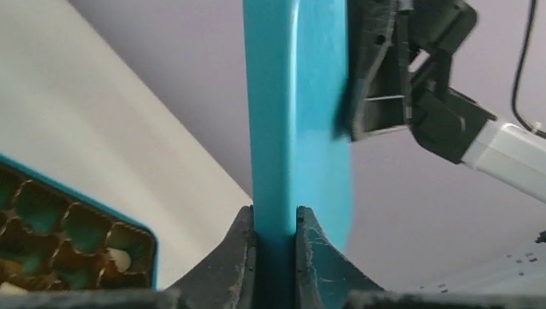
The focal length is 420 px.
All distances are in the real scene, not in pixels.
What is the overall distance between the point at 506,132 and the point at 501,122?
1.0 cm

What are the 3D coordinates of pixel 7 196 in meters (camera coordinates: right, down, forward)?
(-0.219, 0.035, 0.350)

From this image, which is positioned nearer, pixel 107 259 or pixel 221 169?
pixel 107 259

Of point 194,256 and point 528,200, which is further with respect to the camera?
point 528,200

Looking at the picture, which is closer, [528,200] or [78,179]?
[78,179]

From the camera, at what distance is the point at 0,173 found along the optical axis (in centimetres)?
34.5

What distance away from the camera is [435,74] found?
0.38 metres

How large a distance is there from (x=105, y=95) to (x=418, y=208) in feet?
1.91

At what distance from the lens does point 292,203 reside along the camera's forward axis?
0.364 ft

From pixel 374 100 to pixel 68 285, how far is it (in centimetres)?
28.5

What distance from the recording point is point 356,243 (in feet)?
2.75

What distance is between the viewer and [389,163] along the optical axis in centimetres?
78.3

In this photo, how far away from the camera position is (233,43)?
0.77 metres

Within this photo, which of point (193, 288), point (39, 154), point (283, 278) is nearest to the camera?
point (193, 288)

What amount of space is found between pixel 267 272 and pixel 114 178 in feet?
1.51

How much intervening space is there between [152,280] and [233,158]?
1.474ft

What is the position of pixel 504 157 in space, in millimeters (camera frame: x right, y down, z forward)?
(220, 3, 396)

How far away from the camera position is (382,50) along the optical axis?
28.2 centimetres

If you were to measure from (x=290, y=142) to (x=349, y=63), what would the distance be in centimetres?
21.5

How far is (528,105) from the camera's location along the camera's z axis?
2.320 ft

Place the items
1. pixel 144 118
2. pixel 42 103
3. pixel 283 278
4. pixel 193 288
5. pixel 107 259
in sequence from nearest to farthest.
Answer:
pixel 193 288 < pixel 283 278 < pixel 107 259 < pixel 42 103 < pixel 144 118

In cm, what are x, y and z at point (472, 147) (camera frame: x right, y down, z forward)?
(18.6, -0.7, 38.9)

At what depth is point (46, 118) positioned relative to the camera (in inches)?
19.91
